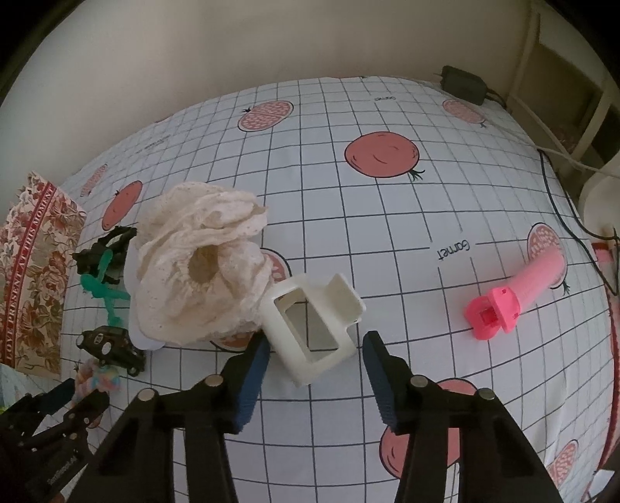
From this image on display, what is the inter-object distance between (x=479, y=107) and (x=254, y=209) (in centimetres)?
35.3

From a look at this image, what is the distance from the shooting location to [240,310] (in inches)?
4.15

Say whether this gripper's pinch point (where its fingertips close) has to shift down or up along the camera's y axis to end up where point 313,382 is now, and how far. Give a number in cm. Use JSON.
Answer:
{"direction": "down", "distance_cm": 2.6}

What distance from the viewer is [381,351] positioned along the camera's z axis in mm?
94

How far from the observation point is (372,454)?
10.5cm

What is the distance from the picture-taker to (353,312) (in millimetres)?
108

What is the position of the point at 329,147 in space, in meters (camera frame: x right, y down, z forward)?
(0.015, -0.114, 0.194)

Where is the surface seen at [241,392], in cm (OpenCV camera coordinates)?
(-2.5, 4.1, 7.2)

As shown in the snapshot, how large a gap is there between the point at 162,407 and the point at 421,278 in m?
0.15

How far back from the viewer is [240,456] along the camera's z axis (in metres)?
0.11

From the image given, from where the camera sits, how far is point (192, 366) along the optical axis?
0.439 ft

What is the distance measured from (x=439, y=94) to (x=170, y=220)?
363mm

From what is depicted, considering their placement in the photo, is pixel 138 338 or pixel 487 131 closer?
pixel 138 338

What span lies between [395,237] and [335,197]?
0.174 ft

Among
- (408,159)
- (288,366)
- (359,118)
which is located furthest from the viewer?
(359,118)

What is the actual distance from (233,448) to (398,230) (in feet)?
0.59

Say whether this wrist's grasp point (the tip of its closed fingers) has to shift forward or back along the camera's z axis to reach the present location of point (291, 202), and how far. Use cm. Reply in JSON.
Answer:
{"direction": "forward", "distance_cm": 4.4}

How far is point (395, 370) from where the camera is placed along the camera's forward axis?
0.08m

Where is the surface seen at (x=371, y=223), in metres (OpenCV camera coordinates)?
(0.040, -0.034, 0.160)

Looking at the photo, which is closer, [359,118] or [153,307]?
[153,307]

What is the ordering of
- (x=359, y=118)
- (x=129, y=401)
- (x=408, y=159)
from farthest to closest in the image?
(x=359, y=118)
(x=408, y=159)
(x=129, y=401)

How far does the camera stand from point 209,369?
0.435 ft

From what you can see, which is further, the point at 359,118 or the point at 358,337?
the point at 359,118

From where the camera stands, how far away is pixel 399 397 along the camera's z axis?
0.07m

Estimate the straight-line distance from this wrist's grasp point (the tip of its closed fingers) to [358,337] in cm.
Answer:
2.5

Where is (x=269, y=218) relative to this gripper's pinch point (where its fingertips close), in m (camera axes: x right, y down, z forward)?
(-0.034, -0.076, 0.041)

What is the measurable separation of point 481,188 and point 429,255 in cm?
9.8
